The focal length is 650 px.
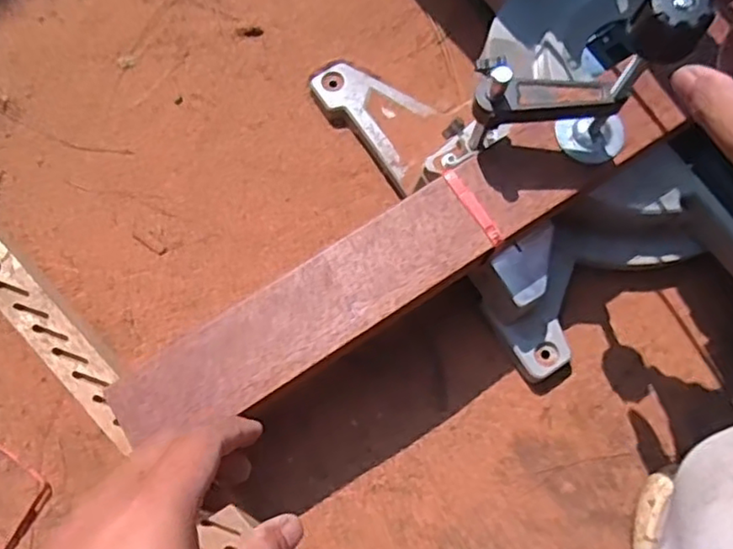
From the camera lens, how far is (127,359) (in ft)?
1.855

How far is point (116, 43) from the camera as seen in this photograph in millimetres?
640

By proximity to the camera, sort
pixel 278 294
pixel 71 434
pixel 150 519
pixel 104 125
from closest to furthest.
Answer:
pixel 150 519 → pixel 278 294 → pixel 71 434 → pixel 104 125

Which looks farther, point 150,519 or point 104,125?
point 104,125

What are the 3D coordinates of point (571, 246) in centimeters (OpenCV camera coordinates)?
(18.0, -2.5, 57.8)

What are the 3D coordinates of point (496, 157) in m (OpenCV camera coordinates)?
(0.096, -0.087, 0.484)

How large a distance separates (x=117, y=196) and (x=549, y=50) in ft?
1.348

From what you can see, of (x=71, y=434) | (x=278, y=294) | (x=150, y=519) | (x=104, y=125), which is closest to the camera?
(x=150, y=519)

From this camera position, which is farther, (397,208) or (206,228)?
(206,228)

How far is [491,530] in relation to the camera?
559mm

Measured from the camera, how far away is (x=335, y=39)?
63.5 centimetres

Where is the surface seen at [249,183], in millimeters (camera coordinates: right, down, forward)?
(-111, -87, 615)

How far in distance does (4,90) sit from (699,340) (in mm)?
695

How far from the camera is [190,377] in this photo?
440 millimetres

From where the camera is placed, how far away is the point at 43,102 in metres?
0.625

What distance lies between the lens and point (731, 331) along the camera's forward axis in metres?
0.572

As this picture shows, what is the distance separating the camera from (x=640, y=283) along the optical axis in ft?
1.965

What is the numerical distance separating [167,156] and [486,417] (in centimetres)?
38.2

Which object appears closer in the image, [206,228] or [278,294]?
[278,294]

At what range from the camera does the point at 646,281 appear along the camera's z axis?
596 mm

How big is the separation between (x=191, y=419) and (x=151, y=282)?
199mm

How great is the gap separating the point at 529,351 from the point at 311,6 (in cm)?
39.8

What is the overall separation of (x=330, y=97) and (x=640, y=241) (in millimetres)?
306
